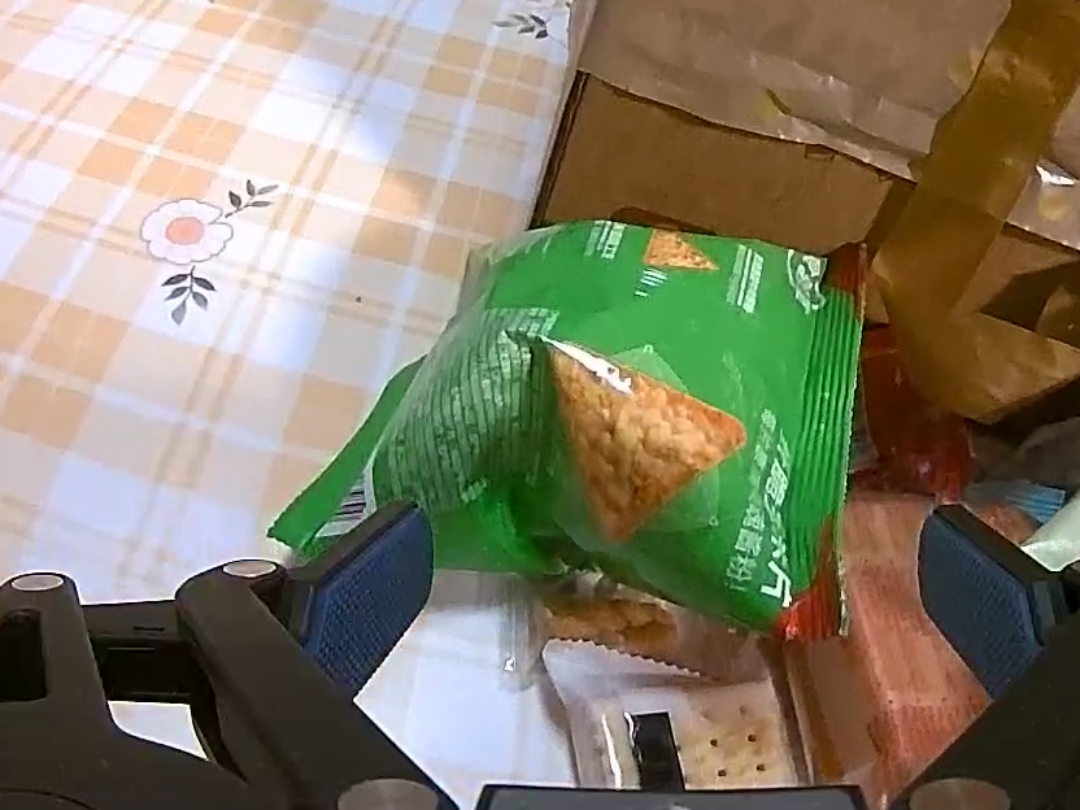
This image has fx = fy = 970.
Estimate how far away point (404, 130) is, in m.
0.359
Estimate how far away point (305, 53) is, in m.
0.372
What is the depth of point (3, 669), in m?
0.073
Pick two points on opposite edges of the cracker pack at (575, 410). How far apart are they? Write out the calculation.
Real size ≈ 8.7 cm
Edge pixels: (554, 574), (601, 220)
Size in the image = √((601 - 554)² + (574 - 220)²) = 357 px
